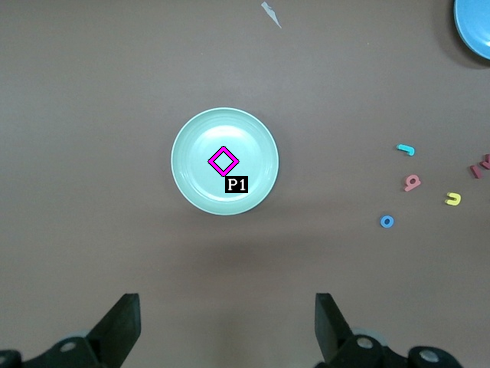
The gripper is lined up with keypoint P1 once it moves 35 mm to the left and 76 mm up.
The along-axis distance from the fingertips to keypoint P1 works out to 410 mm.
